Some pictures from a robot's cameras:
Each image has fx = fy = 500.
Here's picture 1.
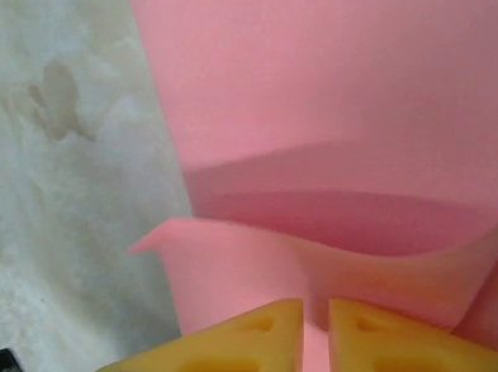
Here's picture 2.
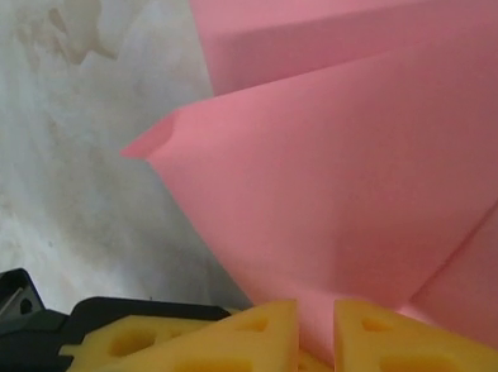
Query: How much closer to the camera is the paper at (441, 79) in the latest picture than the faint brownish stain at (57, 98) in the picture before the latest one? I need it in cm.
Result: 8.1cm.
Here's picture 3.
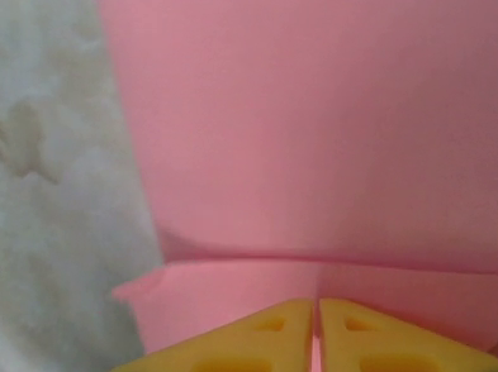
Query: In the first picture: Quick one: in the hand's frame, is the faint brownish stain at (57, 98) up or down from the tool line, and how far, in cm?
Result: Up 1.2cm.
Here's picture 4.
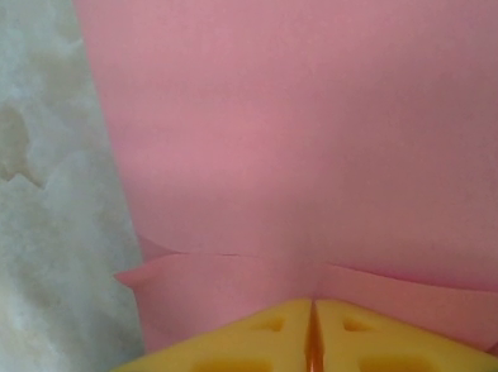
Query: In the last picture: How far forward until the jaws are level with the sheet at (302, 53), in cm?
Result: 1.2cm.
